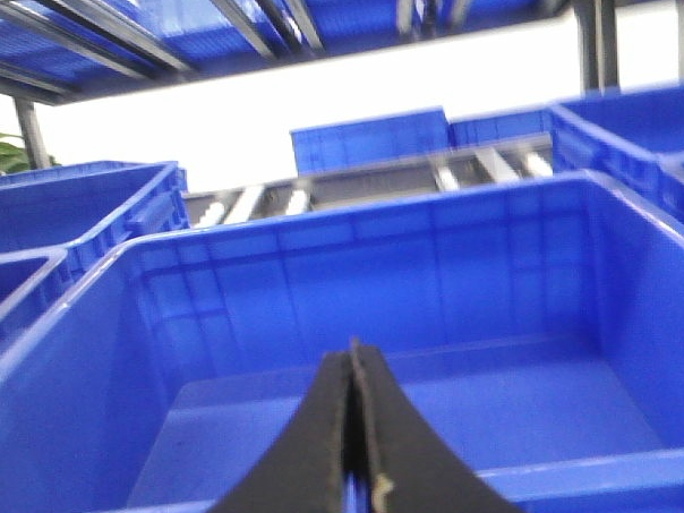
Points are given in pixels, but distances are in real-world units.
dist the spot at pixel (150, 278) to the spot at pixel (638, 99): 671 mm
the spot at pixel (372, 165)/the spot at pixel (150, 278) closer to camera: the spot at pixel (150, 278)
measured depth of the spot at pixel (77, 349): 407 mm
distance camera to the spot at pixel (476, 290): 519 mm
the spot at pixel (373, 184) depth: 1177 mm
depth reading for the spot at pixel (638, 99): 760 mm
